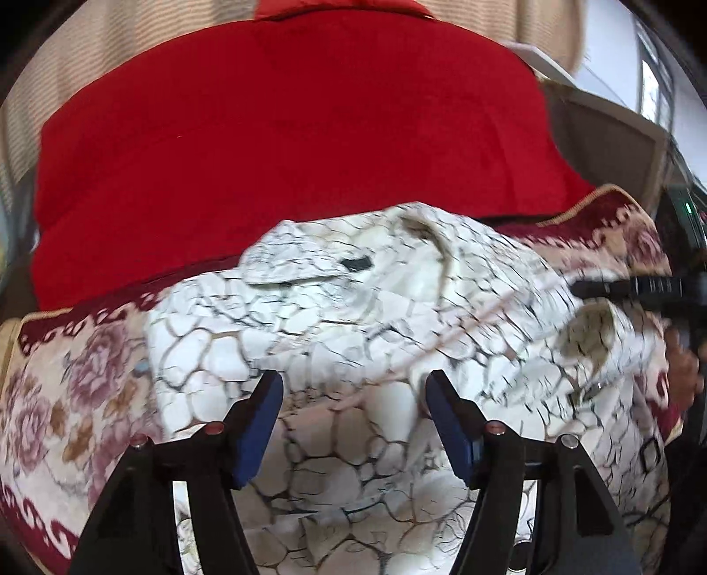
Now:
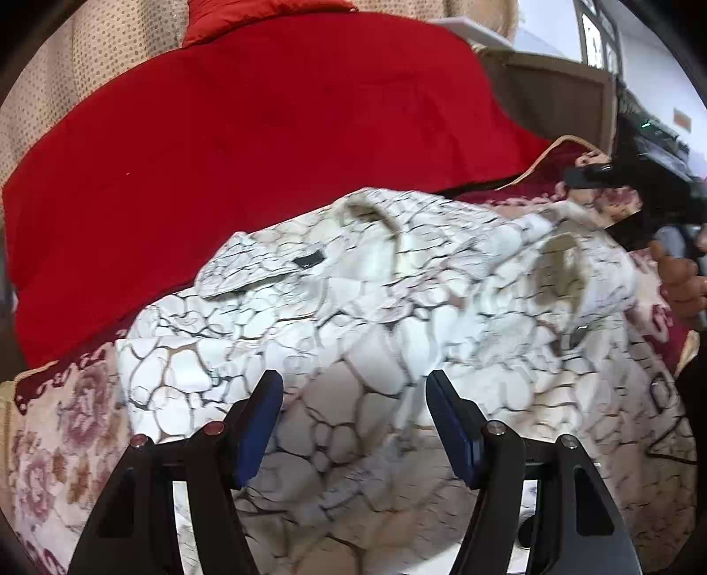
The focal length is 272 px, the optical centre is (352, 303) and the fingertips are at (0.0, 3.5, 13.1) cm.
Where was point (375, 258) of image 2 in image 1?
[422, 277]
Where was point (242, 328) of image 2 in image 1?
[284, 321]
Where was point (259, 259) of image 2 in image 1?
[309, 255]
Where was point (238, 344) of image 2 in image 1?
[283, 339]
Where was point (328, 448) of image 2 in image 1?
[377, 460]
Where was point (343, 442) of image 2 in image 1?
[392, 457]
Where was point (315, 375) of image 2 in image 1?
[361, 385]
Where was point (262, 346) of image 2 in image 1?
[307, 346]
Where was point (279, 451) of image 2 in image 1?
[334, 457]
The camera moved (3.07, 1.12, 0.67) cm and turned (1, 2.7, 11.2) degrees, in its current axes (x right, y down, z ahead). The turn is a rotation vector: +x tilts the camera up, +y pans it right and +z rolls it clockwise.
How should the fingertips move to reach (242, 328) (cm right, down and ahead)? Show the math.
Same point in image 1: (284, 321)
Lens distortion: too large to triangulate
Depth by eye ≈ 22.5 cm
Right of the camera ≈ -9.6 cm
Down from the camera ≈ 2.2 cm
Offset = (right, down, depth) − fingertips = (-9.6, 2.2, 22.5) − (0.0, 3.5, 13.1) = (-9.6, -1.3, 9.4) cm
Would closing now pinch that exact spot? no
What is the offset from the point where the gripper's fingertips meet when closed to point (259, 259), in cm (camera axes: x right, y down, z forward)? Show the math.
Same point in image 1: (309, 255)
Lens distortion: too large to triangulate
Depth by eye ≈ 26.5 cm
Right of the camera ≈ -9.5 cm
Down from the camera ≈ -4.6 cm
Offset = (right, down, depth) − fingertips = (-9.5, -4.6, 26.5) − (0.0, 3.5, 13.1) = (-9.5, -8.1, 13.4) cm
Would closing now pinch that exact spot? no
